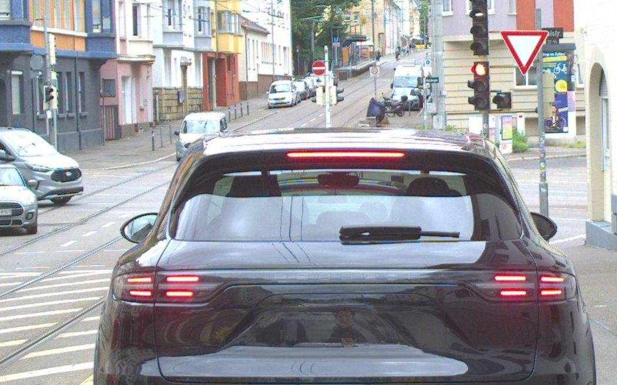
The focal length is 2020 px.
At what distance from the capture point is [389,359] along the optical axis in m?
7.26

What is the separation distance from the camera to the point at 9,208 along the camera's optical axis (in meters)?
40.2

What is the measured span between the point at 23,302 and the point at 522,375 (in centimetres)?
1638

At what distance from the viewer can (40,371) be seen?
15.1 meters

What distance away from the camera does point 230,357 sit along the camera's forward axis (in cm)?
726

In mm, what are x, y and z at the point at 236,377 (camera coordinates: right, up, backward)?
(-256, -655, -7199)

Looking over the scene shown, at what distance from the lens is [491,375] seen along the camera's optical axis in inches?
282

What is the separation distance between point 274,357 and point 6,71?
229 feet

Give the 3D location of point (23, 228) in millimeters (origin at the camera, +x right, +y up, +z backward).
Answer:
(-5932, -749, -42076)

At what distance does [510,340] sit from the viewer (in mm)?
7253

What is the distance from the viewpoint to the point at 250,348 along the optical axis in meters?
7.27

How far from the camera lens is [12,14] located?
2958 inches

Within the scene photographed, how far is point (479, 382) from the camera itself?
7.26 metres

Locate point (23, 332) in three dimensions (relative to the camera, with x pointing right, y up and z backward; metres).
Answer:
(-2.66, -1.30, -18.92)
